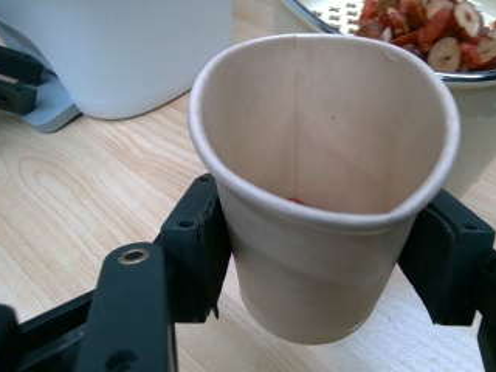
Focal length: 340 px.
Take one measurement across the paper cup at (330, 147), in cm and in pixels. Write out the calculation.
Physical span: about 7.4 cm
Edge pixels: (295, 35), (379, 298)
Apparent span = sqrt((379 - 295)^2 + (298 - 35)^2) = 276 px
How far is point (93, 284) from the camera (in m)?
0.197
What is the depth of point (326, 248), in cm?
6.4
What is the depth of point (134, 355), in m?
0.047
